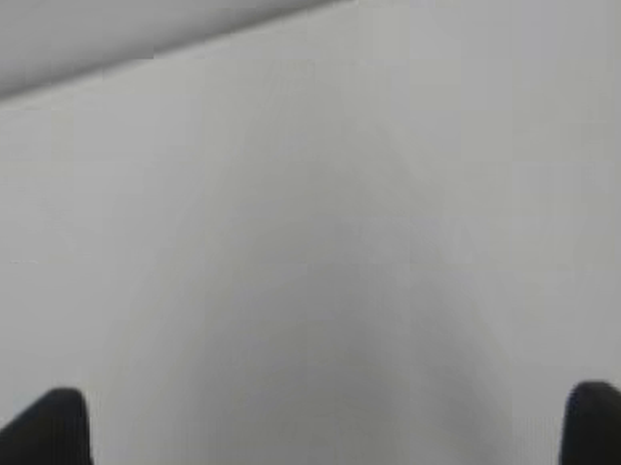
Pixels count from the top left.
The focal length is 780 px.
**Depth of the spot at (551,349) from the viewer?**
30.9 centimetres

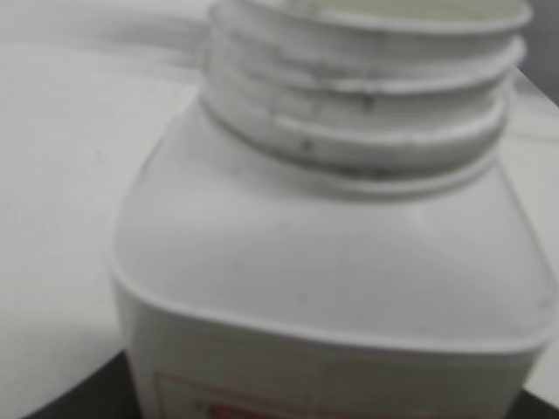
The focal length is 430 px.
**Depth of the spot at (53,108) from the viewer?**
23.0 centimetres

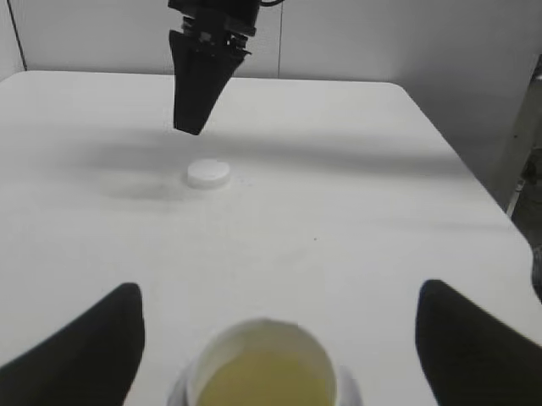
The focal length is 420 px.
**Depth of the spot at (367,147) from the viewer?**
49.8 centimetres

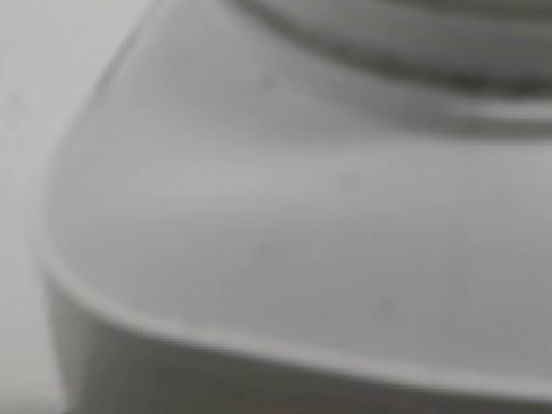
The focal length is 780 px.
**Depth of the spot at (0,322) from the viewer?**
16.0 centimetres

